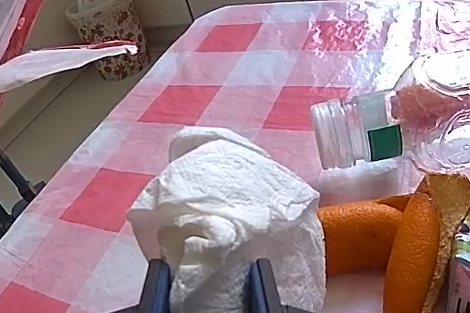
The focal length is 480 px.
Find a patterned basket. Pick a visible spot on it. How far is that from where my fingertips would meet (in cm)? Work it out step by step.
Where the fingertips would meet: pixel (214, 291), depth: about 12.9 cm
Patterned basket: pixel (104, 15), depth: about 136.0 cm
Forward = object depth - fingertip depth = 136.0 - 12.9 = 123.1 cm
Right of the fingertips: about -31.7 cm
Down from the fingertips: about -46.5 cm
Distance = sqrt(forward^2 + right^2 + down^2) = sqrt(123.1^2 + (-31.7)^2 + (-46.5)^2) = 135.4 cm
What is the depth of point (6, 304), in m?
0.27
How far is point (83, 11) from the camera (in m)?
1.36
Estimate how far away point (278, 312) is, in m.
0.10
